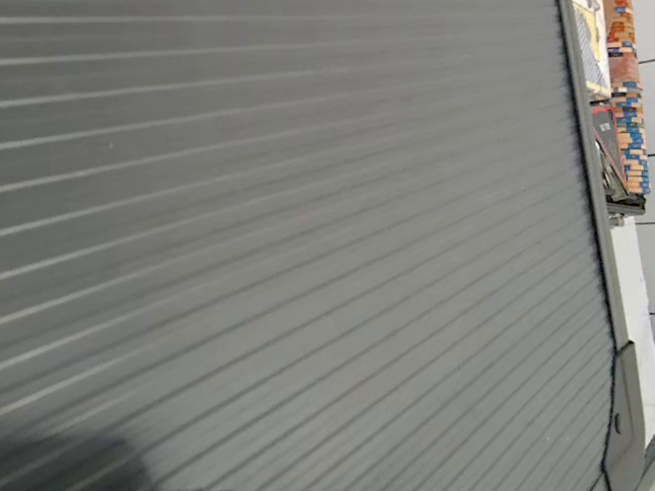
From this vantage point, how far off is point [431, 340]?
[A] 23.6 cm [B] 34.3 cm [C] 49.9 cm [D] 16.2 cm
[D]
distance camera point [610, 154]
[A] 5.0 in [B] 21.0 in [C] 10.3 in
[B]
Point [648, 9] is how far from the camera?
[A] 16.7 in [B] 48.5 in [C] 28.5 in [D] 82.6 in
[C]
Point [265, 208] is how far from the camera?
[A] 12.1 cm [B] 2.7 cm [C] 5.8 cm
[A]
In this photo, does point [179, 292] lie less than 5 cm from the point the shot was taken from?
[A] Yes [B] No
[B]
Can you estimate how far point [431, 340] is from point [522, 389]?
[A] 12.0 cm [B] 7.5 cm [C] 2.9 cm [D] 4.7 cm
[D]
